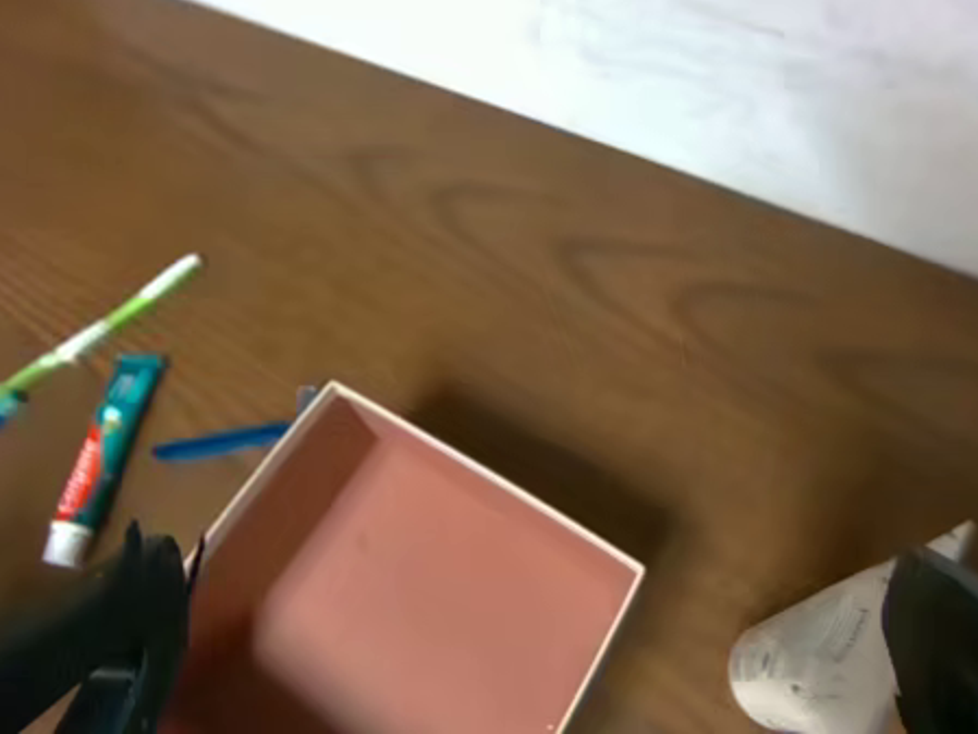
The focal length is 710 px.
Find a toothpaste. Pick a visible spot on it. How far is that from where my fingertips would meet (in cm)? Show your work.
Where the fingertips would meet: pixel (532, 598), depth ~ 9.5 cm
Toothpaste: pixel (92, 484), depth ~ 44.3 cm
Ahead = object depth - fingertip depth = 44.3 - 9.5 = 34.8 cm
Right of the fingertips ~ -27.9 cm
Down from the fingertips ~ 5.8 cm
Total distance = sqrt(ahead**2 + right**2 + down**2) = sqrt(34.8**2 + (-27.9)**2 + 5.8**2) = 45.0 cm
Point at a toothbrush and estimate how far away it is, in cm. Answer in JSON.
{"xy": [1, 399], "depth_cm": 49.3}
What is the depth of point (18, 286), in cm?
54.7
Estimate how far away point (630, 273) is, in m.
0.50
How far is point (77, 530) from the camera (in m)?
0.43
